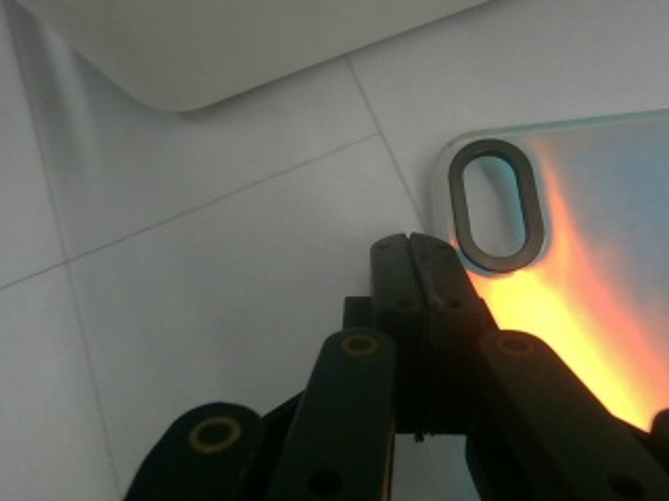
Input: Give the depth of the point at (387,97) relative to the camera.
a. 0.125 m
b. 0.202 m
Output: a
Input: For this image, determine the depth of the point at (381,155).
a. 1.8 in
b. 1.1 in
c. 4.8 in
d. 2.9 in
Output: c
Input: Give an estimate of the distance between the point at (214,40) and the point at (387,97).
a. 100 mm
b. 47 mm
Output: b
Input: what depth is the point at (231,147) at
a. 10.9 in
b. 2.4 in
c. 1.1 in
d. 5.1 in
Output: d
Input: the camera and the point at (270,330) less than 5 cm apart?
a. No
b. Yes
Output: a
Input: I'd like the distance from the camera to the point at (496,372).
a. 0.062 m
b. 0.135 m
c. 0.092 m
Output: a
